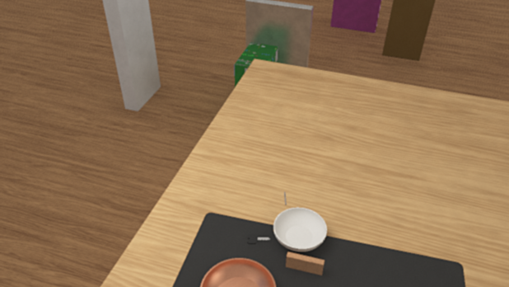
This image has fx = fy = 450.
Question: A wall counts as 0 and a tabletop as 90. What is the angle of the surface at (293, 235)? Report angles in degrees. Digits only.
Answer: 90

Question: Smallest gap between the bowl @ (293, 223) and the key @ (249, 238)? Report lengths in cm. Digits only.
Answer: 2.1

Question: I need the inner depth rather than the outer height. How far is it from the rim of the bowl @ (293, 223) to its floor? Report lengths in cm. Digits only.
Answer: 3.1

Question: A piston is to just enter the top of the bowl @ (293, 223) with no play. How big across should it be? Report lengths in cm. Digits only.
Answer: 11.4

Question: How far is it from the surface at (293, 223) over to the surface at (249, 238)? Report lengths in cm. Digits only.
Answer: 11.0

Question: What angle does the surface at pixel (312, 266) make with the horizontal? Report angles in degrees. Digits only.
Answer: 89

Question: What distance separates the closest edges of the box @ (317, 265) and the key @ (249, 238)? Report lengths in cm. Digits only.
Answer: 7.0

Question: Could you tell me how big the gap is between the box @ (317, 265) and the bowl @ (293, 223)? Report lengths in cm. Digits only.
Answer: 1.5

